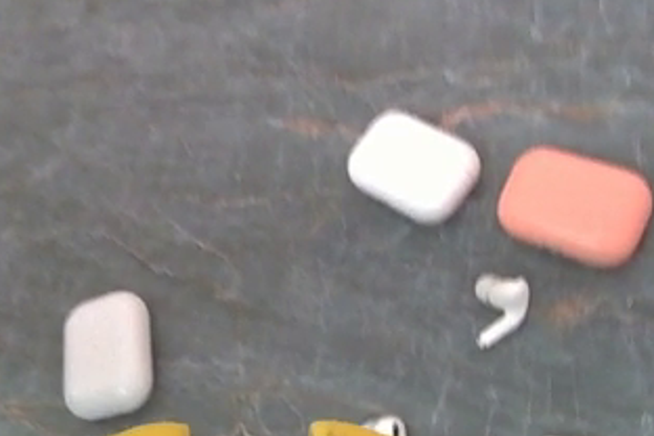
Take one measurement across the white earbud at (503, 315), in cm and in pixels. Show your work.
Actual span ≈ 2.5 cm
Edge pixels: (503, 277), (503, 338)
Span in pixels = 338 − 277 = 61 px
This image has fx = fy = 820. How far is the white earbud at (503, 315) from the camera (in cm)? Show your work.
Depth = focal length × actual span ÷ span in pixels = 820 × 2.5 ÷ 61 = 33.6 cm
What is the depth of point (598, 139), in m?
0.38
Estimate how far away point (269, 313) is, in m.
0.39
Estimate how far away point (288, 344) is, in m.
0.38
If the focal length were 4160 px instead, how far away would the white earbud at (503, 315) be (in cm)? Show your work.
Depth = focal length × actual span ÷ span in pixels = 4160 × 2.5 ÷ 61 = 170.5 cm
